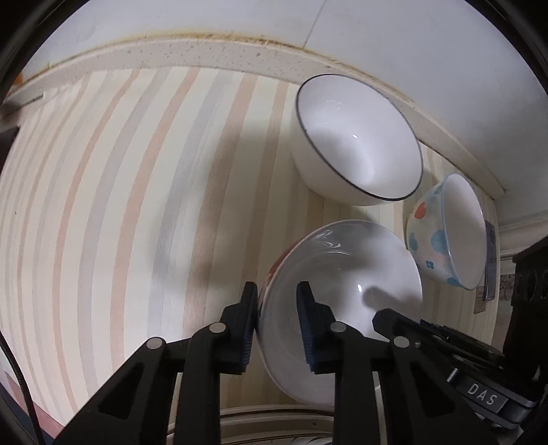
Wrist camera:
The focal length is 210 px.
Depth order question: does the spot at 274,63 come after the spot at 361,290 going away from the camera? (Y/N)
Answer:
Y
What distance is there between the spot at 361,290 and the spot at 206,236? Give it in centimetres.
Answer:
12.5 cm
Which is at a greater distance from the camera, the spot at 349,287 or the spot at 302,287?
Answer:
The spot at 349,287 is more distant.
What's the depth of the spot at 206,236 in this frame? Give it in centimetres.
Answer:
About 15.2 cm.
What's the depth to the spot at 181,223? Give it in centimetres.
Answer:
Depth: 14.8 cm.
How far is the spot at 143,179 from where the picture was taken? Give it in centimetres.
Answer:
14.5 cm or so.
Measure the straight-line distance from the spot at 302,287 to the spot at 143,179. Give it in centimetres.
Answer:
They're about 14.8 cm apart.
